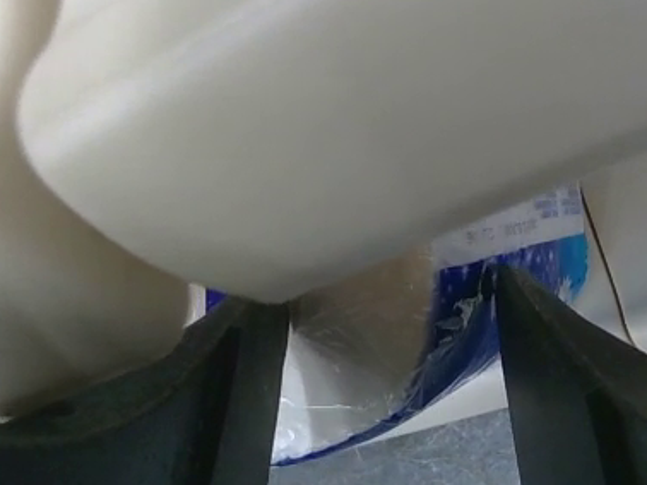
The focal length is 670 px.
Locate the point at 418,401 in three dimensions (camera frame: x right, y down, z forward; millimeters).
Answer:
(21, 34, 146)

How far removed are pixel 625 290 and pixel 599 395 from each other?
15.4 cm

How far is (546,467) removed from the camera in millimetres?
104

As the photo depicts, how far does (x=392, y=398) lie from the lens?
143mm

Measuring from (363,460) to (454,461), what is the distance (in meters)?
0.044

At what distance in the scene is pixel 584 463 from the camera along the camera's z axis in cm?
8.1

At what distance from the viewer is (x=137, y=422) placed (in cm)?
7.3

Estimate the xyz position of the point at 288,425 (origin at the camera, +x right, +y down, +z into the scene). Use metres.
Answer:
(-0.007, 0.041, 0.157)

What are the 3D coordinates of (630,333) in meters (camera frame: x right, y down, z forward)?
(0.101, 0.030, 0.213)

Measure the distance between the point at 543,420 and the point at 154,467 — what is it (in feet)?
0.197

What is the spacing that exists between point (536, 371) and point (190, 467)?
5.6cm

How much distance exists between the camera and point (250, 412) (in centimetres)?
11.6

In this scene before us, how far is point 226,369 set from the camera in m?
0.101

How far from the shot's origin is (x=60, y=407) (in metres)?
0.083

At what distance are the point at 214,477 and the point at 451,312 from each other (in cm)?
6.1

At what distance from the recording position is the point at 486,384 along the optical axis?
9.47 inches

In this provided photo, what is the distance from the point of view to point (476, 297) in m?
0.141
